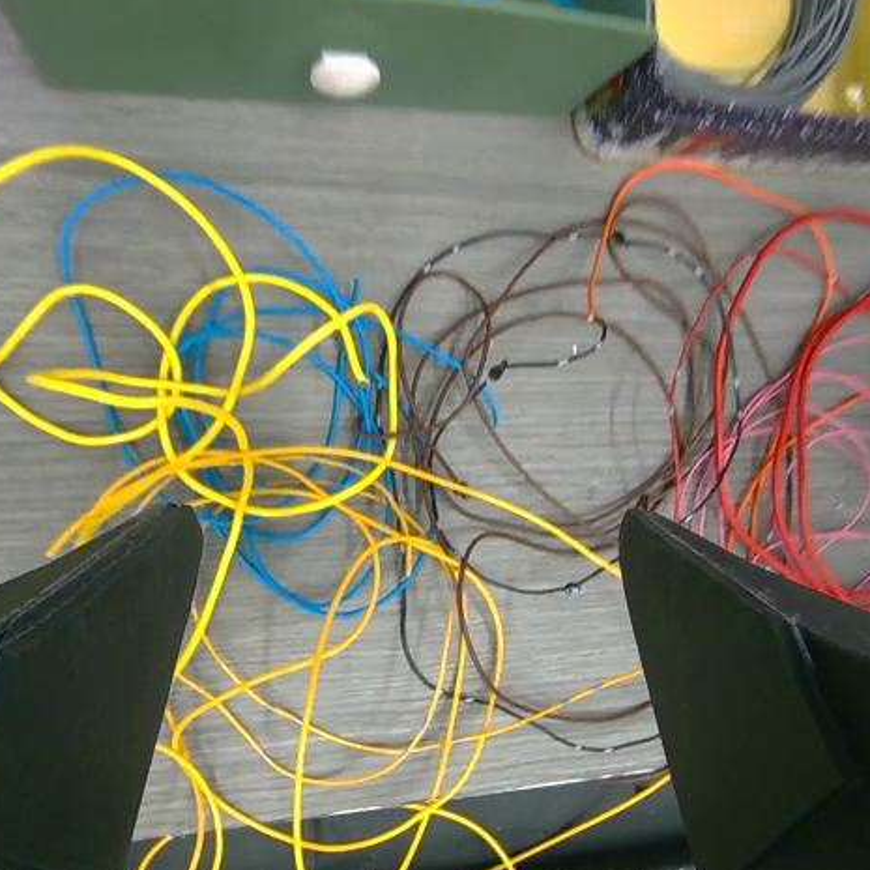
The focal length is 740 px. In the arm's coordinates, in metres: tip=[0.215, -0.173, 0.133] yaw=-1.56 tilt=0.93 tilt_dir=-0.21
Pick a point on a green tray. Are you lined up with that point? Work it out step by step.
Green tray: pixel (511, 51)
Going straight down, the gripper lands at: (330, 498)
Gap right in the image ~ 0.050 m
Gap up in the image ~ 0.138 m
Image right, in the arm's axes = (cos(yaw), sin(yaw)) = (cos(-1.56), sin(-1.56)) = (0.011, -1.000)
Image up, in the arm's axes = (-sin(yaw), cos(yaw)) = (1.000, 0.011)
Move = gap right * image right + gap up * image up = 0.050 * (0.011, -1.000) + 0.138 * (1.000, 0.011) = (0.139, -0.048) m
Target = tip + move = (0.215, -0.173) + (0.139, -0.048) = (0.354, -0.221) m
Distance to move = sqrt(0.139**2 + (-0.048)**2) = 0.147 m
Lined up (within 0.02 m)? 0.147 >= 0.02, so no
